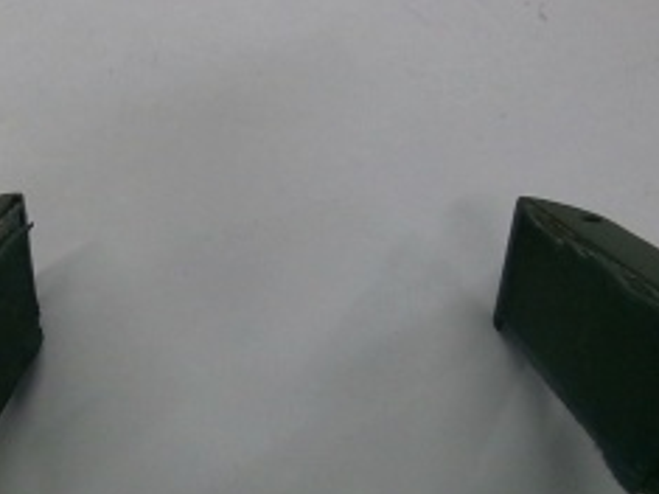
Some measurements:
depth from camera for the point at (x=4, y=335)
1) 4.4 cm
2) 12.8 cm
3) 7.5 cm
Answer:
3
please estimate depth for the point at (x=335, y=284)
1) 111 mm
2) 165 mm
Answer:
1
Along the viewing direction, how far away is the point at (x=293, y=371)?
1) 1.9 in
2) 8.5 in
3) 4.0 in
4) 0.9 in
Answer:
3
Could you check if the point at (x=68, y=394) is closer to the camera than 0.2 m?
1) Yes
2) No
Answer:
1
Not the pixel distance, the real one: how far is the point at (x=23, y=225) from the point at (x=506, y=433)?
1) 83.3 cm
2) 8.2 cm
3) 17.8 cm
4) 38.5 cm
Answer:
2
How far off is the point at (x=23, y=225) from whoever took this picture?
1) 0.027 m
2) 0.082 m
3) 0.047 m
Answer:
2
